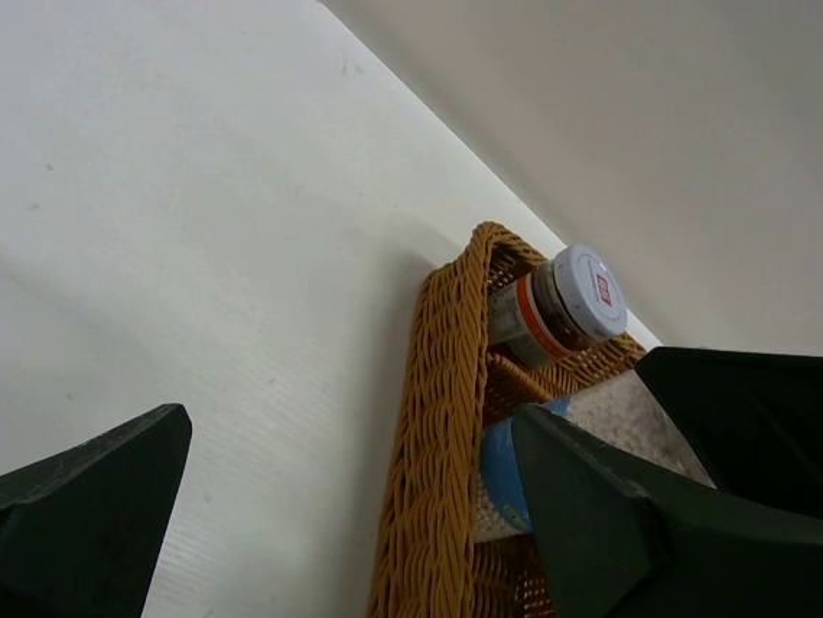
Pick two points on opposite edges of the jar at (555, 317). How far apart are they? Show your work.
Physical span ≈ 5.6 cm
Edges: (535, 269), (571, 355)
Span in pixels = √((571 - 535)² + (355 - 269)²) = 93 px
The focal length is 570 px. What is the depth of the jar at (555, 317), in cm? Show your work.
Distance = focal length · physical span / span in pixels = 570 · 5.6 / 93 = 34.3 cm
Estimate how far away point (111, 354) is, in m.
0.23
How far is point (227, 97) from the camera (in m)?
0.35
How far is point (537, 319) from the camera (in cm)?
33.7
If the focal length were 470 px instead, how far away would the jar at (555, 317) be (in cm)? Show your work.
Distance = focal length · physical span / span in pixels = 470 · 5.6 / 93 = 28.3 cm
